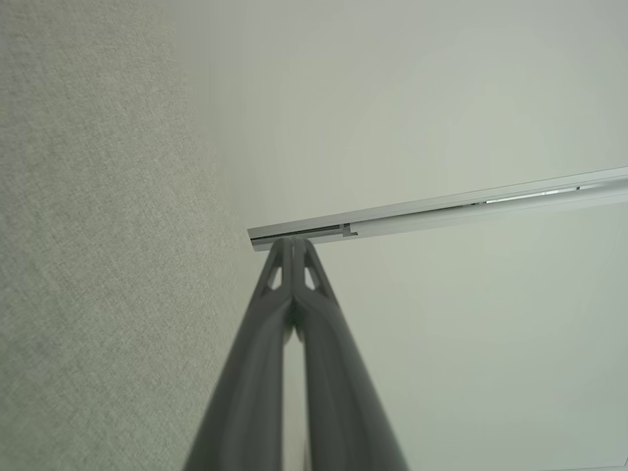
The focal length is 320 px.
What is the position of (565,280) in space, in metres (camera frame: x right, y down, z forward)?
(0.615, 0.111, 0.792)

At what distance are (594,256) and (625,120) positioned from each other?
0.31 m

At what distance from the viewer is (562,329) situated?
2.799 feet

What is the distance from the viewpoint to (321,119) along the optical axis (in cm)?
64.6

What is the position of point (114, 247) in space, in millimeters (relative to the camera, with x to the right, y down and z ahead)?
(-123, 7, 192)

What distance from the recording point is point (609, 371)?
894 millimetres

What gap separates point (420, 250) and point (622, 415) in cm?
86.4

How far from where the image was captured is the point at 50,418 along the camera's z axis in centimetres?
14.0

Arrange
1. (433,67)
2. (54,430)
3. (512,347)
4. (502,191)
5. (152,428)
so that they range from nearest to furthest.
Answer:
(54,430) < (152,428) < (433,67) < (502,191) < (512,347)

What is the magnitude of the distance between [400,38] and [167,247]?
563mm

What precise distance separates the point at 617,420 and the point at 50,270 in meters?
1.45

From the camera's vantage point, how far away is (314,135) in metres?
0.66

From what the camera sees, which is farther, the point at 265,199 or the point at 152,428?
the point at 265,199

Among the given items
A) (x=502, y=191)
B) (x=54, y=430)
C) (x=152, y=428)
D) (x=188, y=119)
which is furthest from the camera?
(x=502, y=191)

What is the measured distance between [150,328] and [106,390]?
0.153 ft

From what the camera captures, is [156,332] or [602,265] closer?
[156,332]

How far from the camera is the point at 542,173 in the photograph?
2.237ft

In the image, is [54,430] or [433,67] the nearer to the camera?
[54,430]

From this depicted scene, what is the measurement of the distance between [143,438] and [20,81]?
21.2cm

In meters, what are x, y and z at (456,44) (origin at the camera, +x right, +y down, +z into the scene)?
(0.260, -0.350, 0.572)

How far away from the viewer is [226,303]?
32.9 cm

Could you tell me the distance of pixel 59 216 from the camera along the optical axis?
0.519 feet

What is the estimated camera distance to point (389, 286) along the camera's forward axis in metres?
0.84
